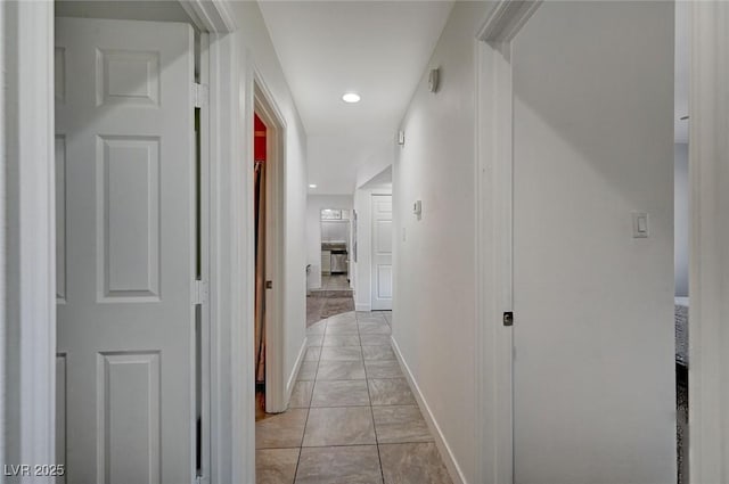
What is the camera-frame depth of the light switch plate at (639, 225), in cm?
152.2
